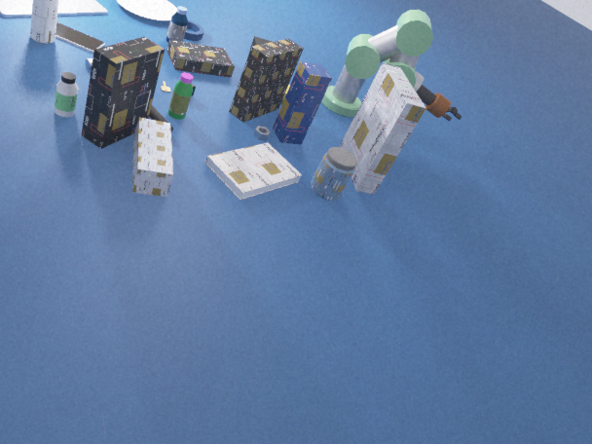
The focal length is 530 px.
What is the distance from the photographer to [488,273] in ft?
4.538

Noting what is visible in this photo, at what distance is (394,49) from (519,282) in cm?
76.2

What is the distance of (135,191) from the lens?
1107 millimetres

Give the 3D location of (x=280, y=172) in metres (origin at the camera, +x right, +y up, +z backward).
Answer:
(-0.038, 0.123, -1.325)

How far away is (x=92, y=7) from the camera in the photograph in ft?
5.342

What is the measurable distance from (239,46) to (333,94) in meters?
0.395

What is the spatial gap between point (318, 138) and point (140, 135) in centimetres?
58.9

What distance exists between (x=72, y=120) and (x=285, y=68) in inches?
23.36

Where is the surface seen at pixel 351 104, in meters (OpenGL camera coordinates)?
(0.180, 0.386, -1.743)

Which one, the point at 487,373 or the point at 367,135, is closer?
the point at 487,373

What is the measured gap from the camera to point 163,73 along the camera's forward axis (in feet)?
4.969

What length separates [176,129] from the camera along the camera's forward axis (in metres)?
1.336

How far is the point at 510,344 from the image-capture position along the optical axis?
3.972 ft

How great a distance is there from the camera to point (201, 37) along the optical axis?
5.782ft

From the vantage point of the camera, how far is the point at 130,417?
77.0cm

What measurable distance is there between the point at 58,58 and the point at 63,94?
0.273 metres

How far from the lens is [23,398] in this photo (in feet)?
2.396

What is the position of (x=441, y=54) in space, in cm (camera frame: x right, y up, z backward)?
(72.6, 84.0, -265.7)

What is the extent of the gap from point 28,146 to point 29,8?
63.9 centimetres
